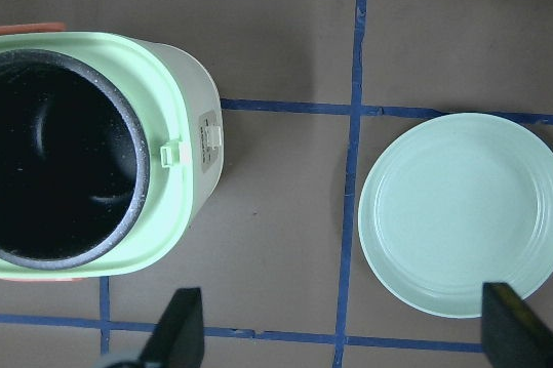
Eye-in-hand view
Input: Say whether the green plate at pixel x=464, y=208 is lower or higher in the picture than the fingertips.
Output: higher
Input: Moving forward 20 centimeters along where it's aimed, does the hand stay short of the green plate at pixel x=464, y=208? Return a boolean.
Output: true
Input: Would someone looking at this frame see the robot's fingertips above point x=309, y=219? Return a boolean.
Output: false
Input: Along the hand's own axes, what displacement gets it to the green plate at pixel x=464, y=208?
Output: right: 14.5 centimeters; down: 5.4 centimeters; forward: 30.3 centimeters
